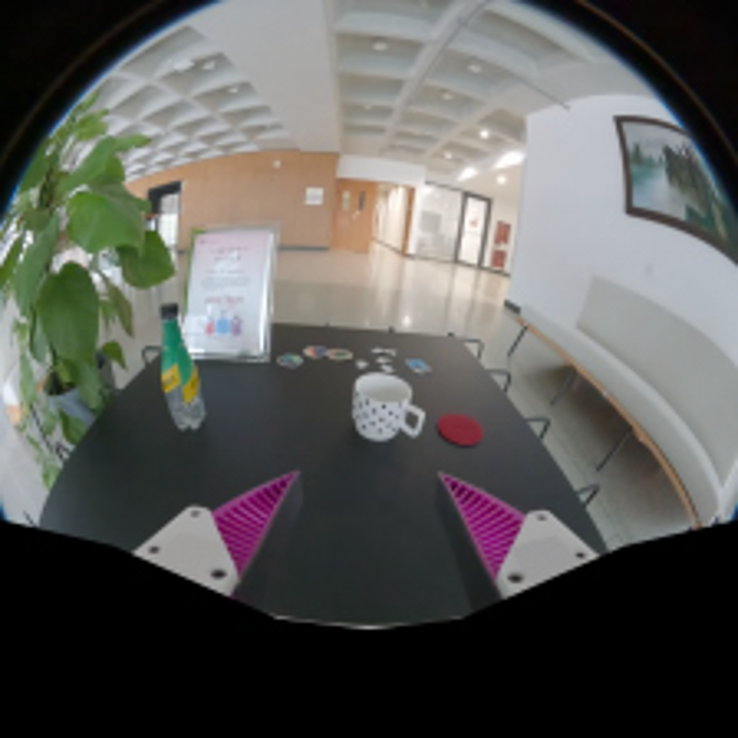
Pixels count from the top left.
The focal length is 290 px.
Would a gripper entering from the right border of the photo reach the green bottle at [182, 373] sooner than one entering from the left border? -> no
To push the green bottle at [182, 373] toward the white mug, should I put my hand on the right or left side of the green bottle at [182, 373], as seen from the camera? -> left
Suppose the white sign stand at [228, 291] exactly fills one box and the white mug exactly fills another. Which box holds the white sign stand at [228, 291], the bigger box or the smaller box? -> the bigger box
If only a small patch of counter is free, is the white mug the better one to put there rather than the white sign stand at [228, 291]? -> yes
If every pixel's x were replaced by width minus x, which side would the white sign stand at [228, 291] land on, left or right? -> right
